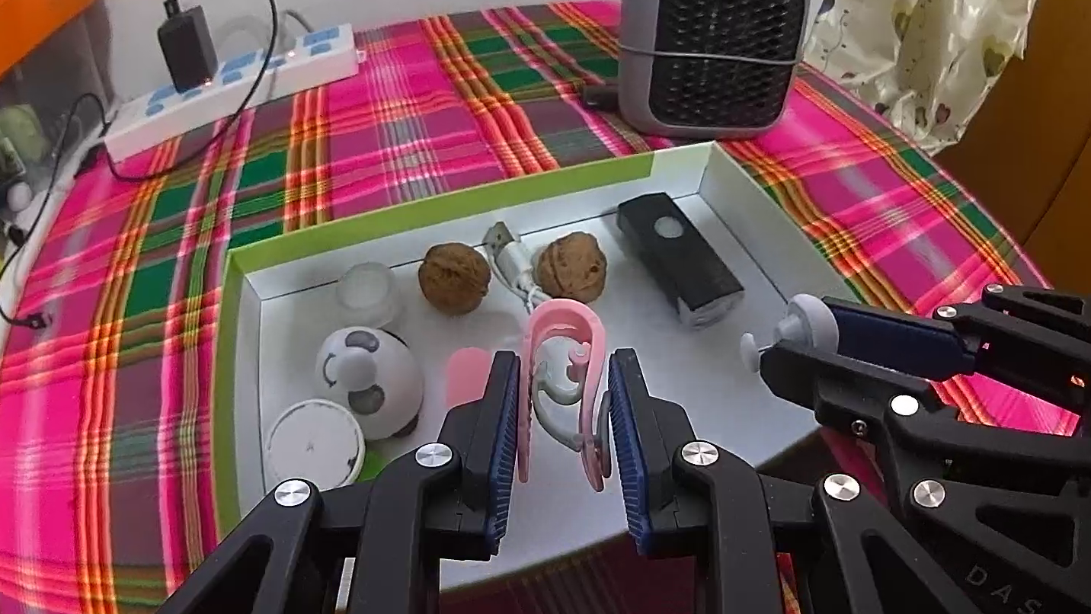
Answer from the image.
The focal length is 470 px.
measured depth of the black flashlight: 18.7 cm
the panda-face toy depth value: 14.6 cm
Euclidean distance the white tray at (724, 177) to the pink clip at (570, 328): 14.3 cm
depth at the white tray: 22.7 cm
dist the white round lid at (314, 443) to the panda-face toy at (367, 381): 3.3 cm
